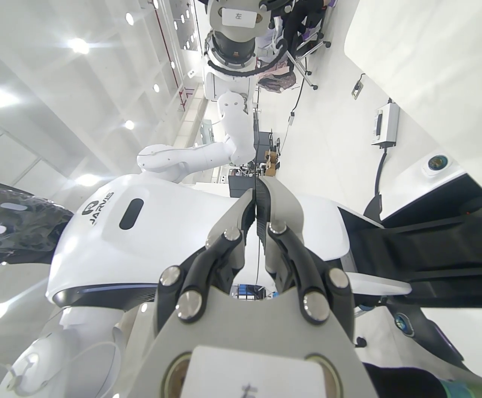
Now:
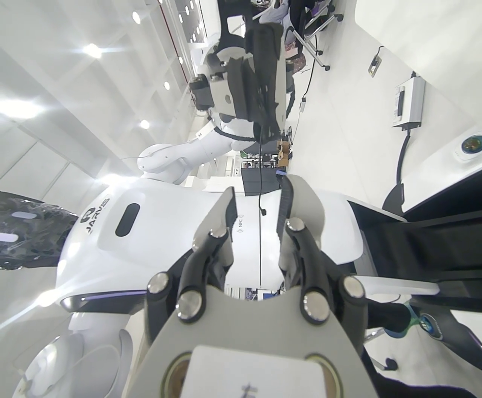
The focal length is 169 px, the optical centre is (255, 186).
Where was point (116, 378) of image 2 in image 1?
[110, 376]
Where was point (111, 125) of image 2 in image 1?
[93, 122]
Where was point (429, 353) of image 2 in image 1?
[404, 354]
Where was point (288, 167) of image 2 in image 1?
[275, 176]
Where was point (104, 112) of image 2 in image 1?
[86, 108]
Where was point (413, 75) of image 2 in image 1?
[389, 101]
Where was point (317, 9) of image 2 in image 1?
[307, 35]
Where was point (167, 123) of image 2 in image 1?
[153, 125]
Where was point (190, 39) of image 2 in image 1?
[184, 46]
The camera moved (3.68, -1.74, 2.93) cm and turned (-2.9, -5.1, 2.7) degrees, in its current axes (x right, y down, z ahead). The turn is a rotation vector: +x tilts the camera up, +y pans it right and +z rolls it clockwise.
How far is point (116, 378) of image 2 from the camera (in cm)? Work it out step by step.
In image 1: (110, 376)
Lens distortion: small
With the camera's turn undone = (110, 376) rotated by (2.9, 5.1, -2.7) degrees = (148, 352)
Disparity in x = 148 − 116 = 32 px
Pixels from centre = 148 − 255 = -107 px
Depth = (focal length × move right − pixels from centre × move ahead) ÷ disparity = (169 × 3.68 − (-107) × 2.93) ÷ 32 = (621.92 − (-313.51)) ÷ 32 = 935.43 ÷ 32 = 29.2 cm
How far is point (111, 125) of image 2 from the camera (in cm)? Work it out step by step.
In image 1: (93, 122)
Lens distortion: small
With the camera's turn undone = (93, 122) rotated by (2.9, 5.1, -2.7) degrees = (114, 124)
Disparity in x = 114 − 111 = 3 px, too small to triangulate
Depth by eye ≈ 382.1 cm
